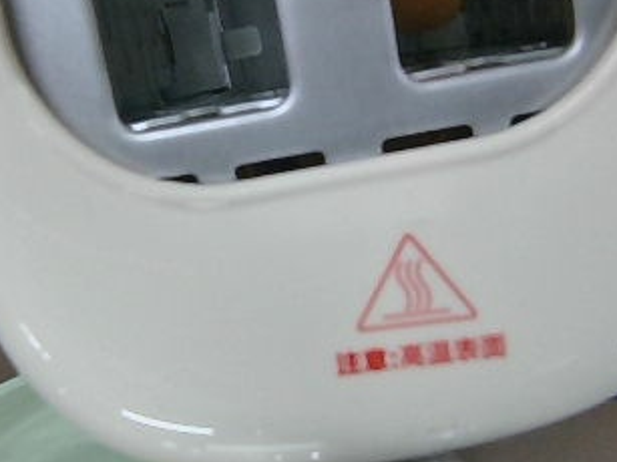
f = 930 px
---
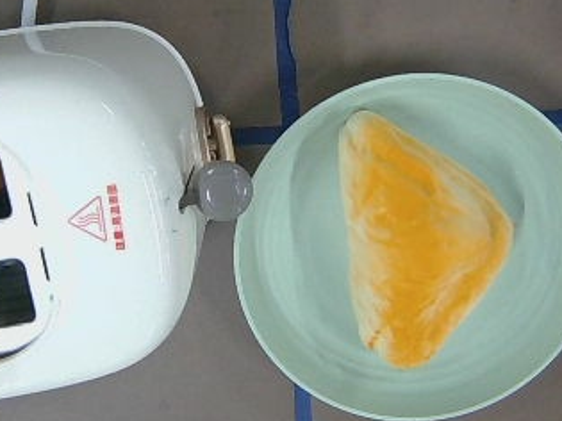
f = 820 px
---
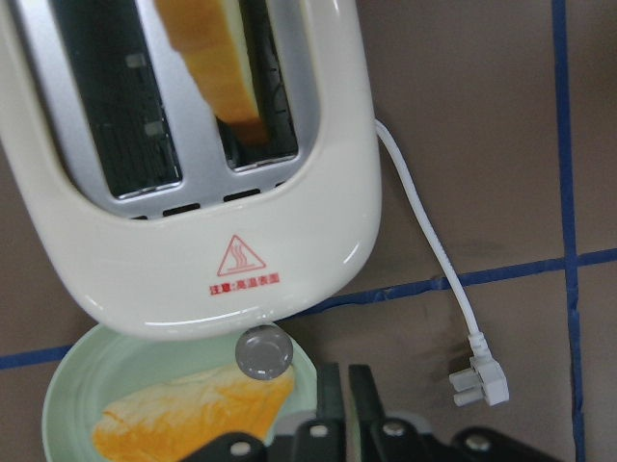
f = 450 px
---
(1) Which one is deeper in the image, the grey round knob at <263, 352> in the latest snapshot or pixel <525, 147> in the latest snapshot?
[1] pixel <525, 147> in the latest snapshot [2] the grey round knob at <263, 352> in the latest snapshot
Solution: [1]
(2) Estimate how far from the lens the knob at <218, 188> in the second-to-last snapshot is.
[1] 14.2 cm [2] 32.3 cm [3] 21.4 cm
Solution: [2]
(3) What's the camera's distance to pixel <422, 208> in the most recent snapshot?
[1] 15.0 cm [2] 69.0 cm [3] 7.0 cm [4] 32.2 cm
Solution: [4]
